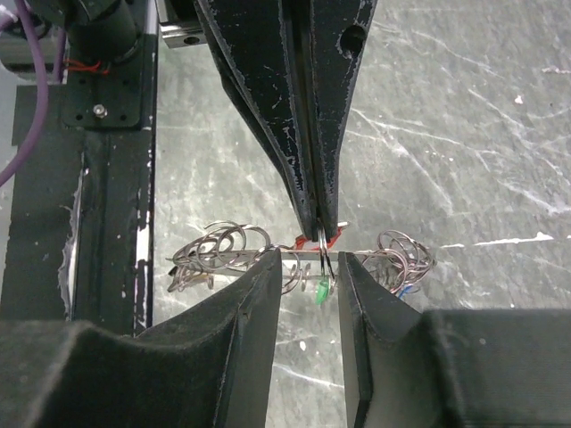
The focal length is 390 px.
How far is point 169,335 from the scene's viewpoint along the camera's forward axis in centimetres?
7.3

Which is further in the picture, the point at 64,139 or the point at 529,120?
the point at 529,120

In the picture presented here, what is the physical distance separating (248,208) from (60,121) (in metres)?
0.202

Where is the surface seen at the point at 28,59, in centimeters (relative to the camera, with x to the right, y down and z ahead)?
(-25.6, -15.5, 41.1)

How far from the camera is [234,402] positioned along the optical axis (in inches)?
2.93

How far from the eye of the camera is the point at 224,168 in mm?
406

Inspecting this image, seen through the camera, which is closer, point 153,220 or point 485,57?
point 153,220

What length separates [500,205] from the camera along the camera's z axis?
419mm

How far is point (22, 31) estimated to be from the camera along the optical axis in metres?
0.423

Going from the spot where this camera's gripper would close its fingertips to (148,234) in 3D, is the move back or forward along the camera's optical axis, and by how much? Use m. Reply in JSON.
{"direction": "forward", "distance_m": 0.233}

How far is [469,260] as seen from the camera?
1.307 ft

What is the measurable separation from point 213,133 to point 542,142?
0.394 m

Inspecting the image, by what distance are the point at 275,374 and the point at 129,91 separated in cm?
31.4

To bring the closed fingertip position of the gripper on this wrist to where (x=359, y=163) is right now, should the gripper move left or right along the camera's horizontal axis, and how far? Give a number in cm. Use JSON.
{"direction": "right", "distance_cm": 7.1}

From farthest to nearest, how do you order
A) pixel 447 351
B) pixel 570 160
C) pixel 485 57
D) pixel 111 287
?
pixel 485 57 > pixel 570 160 > pixel 111 287 > pixel 447 351

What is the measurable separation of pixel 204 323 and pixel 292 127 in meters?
0.066

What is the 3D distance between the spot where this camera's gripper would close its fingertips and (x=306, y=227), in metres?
0.013

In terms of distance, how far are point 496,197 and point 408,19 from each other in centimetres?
25.3

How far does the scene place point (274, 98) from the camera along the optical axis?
11.4cm

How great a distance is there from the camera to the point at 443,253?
1.308ft

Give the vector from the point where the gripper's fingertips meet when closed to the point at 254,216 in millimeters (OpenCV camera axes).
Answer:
(-40, -16, 246)

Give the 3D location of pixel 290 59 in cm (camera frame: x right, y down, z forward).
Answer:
(0.2, -4.3, 10.7)

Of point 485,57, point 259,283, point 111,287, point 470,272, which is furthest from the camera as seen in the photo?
point 485,57

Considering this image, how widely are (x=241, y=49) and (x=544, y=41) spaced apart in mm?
568

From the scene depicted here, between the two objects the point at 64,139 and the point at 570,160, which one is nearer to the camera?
the point at 64,139

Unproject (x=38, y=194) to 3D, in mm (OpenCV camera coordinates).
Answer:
(-226, -18, 380)

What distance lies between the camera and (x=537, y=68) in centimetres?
47.7
